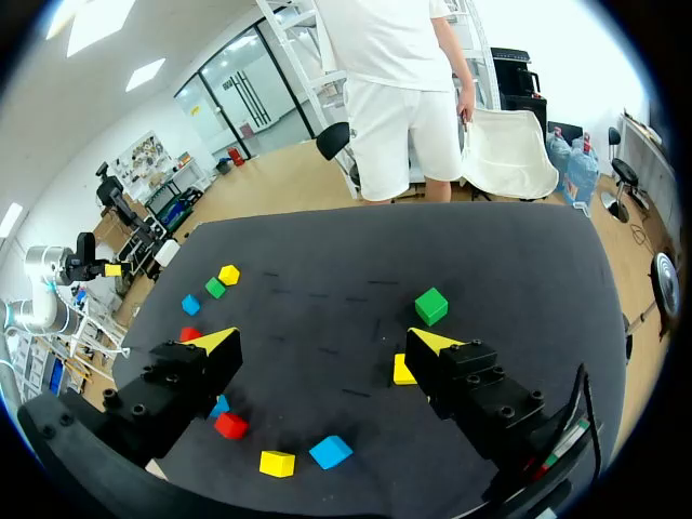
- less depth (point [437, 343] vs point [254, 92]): point [437, 343]
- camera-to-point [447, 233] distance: 1.1 feet
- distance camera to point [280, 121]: 11.0 feet
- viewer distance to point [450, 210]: 1.2 feet
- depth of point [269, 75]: 8.6 feet
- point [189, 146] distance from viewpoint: 12.4 feet
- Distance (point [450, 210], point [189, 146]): 16.8 feet
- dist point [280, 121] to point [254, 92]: 2.3 feet
